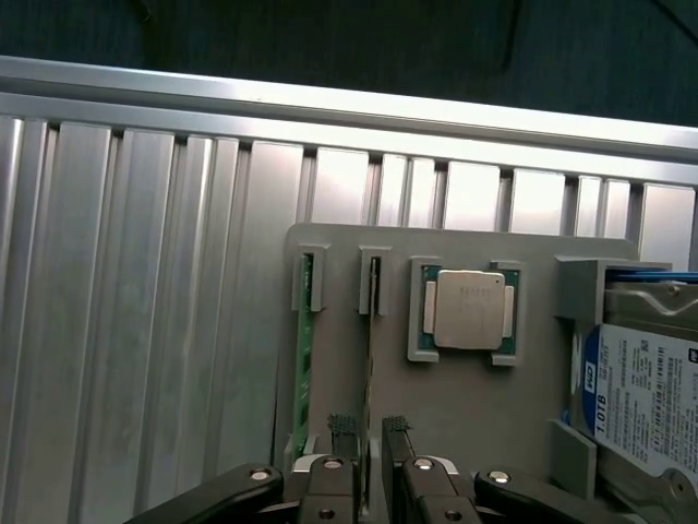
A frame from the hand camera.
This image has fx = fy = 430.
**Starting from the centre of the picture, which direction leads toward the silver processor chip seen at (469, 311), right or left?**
right

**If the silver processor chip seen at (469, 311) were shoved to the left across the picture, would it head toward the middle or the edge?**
the middle

